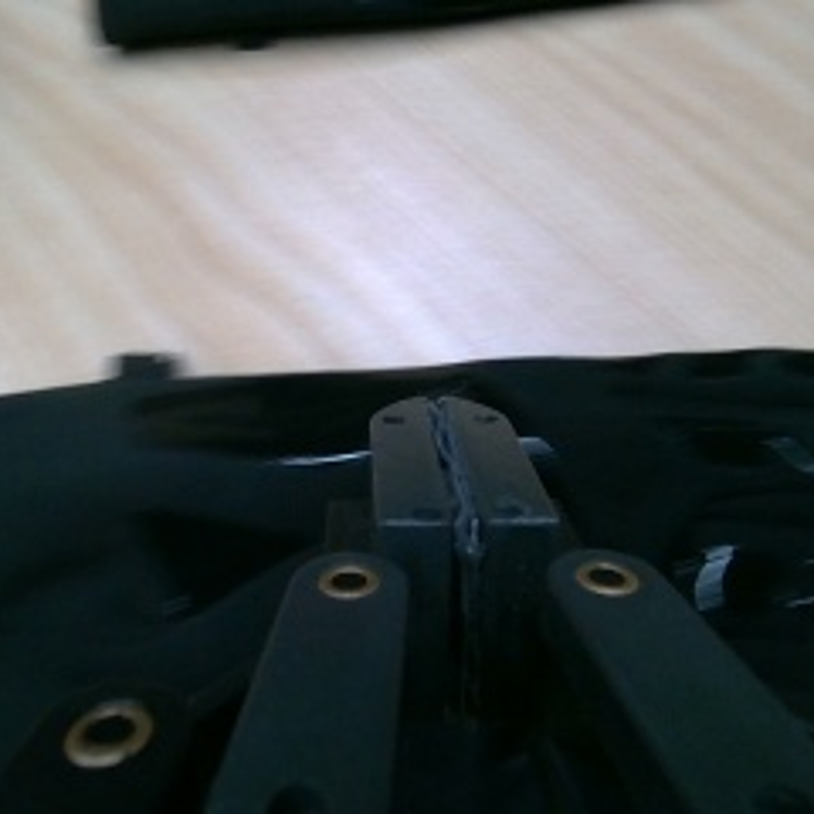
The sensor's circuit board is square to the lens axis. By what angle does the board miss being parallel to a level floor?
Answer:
~26°
